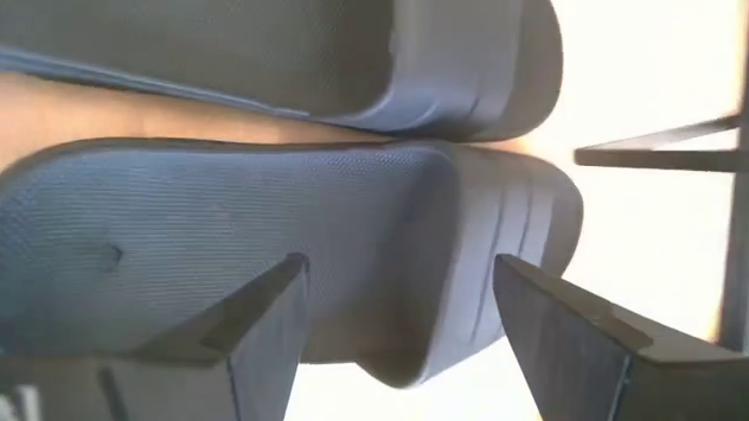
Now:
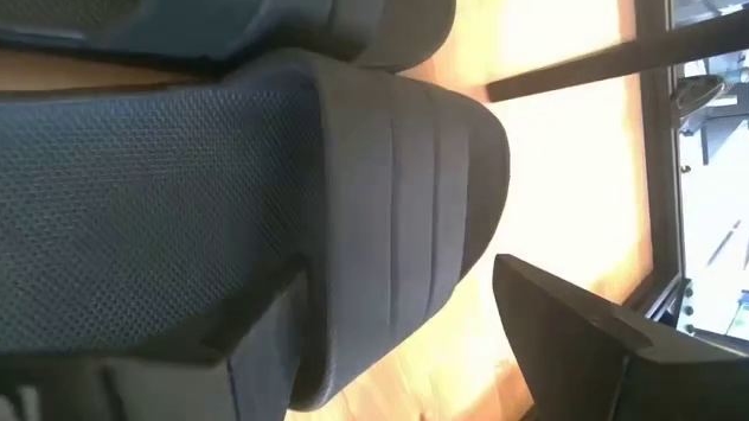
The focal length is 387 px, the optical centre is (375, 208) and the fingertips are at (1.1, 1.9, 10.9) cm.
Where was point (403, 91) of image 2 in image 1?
[510, 171]
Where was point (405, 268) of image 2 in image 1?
[488, 300]
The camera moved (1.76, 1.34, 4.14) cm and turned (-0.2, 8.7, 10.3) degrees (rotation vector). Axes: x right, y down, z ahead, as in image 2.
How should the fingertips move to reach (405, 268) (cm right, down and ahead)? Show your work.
In image 1: (488, 300)
Lens distortion: small
Corrected for the turn = (488, 300) rotated by (0.2, -8.7, -10.3) degrees = (441, 280)
Parallax in x = 441 − 405 = 36 px
Pixels from centre = 441 − 375 = 66 px
Depth = (focal length × move right − pixels from centre × move ahead) ÷ parallax = (387 × 1.76 − 66 × 4.14) ÷ 36 = (681.12 − 273.24) ÷ 36 = 407.88 ÷ 36 = 11.3 cm
Right of the camera = (x − centre x) × depth ÷ focal length = (405 − 375) × 11.3 ÷ 387 = 0.9 cm
Down from the camera = (y − centre y) × depth ÷ focal length = (268 − 208) × 11.3 ÷ 387 = 1.8 cm
From the fingertips = (right, down, depth) − fingertips = (0.9, 1.8, 11.3) − (1.1, 1.9, 10.9) = (-0.2, -0.1, 0.4) cm
Between the fingers? yes
